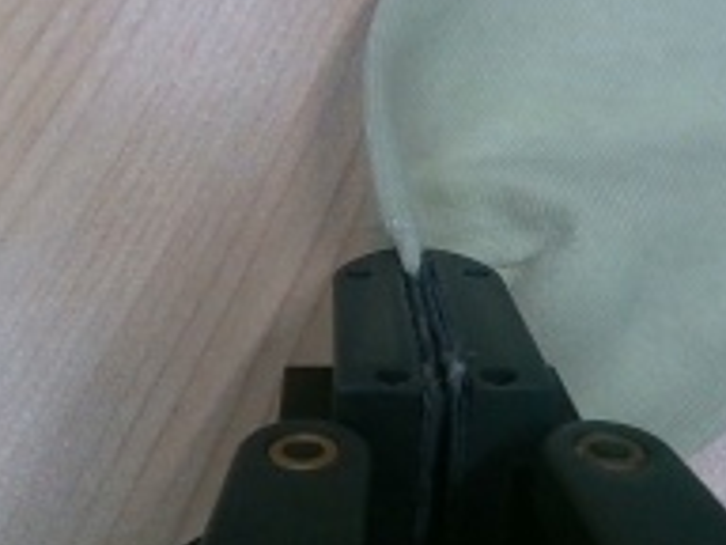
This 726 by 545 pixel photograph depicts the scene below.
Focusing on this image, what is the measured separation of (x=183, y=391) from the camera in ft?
0.37

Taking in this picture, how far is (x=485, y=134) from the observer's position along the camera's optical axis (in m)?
0.11

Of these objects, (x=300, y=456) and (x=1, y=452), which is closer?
(x=300, y=456)

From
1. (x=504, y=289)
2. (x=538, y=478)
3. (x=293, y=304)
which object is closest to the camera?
(x=538, y=478)

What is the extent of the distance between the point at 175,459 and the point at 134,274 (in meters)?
0.03

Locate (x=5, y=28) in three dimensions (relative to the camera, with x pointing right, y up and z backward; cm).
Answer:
(-5.5, 3.7, -12.5)

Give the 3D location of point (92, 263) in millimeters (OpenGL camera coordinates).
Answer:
(-39, 1, -116)

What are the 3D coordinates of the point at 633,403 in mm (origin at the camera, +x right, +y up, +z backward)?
(32, -15, -98)

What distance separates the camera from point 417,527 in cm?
7.9

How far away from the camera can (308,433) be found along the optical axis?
7.4 centimetres

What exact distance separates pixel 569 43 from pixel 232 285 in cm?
5.6

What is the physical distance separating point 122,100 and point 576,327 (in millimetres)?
73

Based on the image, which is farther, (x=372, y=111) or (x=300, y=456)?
(x=372, y=111)

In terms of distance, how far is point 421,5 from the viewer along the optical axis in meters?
0.11

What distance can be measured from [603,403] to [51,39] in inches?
3.76

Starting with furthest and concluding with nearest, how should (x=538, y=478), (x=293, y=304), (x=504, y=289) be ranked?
(x=293, y=304), (x=504, y=289), (x=538, y=478)

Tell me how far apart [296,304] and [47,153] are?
0.04 meters

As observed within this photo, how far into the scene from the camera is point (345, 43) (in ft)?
0.40

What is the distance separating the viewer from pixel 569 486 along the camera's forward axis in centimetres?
6.8

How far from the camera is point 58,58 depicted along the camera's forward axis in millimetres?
124

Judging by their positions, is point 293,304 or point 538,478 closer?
point 538,478

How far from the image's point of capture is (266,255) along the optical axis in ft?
0.39

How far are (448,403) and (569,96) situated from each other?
0.05 meters
